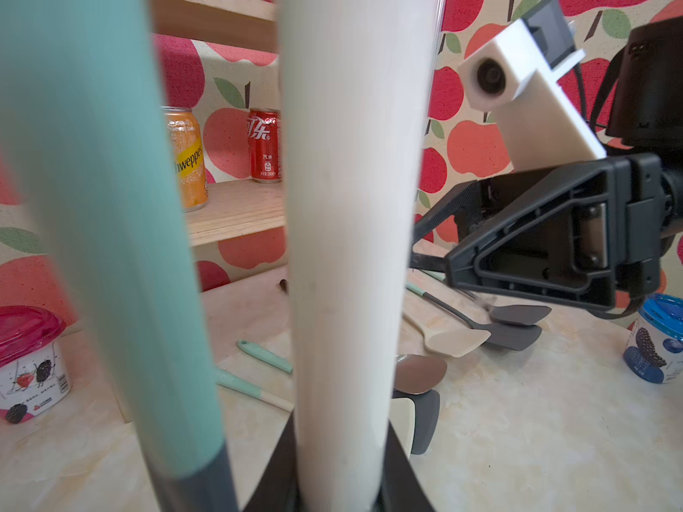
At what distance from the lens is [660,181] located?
13.9 centimetres

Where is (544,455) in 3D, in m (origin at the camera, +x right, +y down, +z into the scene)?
(0.246, 0.227, 0.355)

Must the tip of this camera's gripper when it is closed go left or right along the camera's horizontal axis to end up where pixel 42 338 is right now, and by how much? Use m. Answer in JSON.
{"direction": "left", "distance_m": 0.342}

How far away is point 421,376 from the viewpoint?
1.348ft

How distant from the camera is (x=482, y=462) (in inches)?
13.57

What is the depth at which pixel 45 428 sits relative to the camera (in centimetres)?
33.8

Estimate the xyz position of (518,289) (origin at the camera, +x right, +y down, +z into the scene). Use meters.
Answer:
(0.091, 0.016, 0.149)

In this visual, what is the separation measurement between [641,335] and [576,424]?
205 mm

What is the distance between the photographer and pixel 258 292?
605 millimetres

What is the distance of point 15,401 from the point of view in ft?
1.070

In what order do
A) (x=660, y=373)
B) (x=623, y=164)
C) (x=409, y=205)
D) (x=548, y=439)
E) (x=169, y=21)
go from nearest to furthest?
(x=409, y=205) < (x=623, y=164) < (x=169, y=21) < (x=548, y=439) < (x=660, y=373)

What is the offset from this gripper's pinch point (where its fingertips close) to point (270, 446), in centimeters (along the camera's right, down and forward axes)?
(-8.3, 16.3, 24.6)

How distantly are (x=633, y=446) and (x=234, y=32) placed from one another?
2.313ft

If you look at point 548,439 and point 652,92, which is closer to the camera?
point 652,92

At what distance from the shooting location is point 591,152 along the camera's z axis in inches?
5.78

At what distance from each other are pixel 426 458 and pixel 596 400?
0.950 feet

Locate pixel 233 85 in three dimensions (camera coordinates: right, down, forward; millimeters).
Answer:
(-206, -305, 539)

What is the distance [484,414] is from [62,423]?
0.535 metres

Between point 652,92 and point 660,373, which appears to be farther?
point 660,373

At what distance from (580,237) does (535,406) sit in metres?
0.378

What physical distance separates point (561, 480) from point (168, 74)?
76.1 cm

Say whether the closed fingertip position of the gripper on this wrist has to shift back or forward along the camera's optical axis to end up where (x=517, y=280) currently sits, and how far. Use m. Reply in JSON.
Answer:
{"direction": "forward", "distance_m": 0.051}

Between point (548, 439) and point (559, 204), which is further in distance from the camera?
point (548, 439)

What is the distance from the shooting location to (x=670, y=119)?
14.8 cm

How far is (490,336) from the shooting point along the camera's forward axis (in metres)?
0.501

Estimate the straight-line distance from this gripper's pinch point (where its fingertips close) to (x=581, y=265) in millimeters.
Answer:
135

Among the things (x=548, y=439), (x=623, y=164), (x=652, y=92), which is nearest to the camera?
(x=623, y=164)
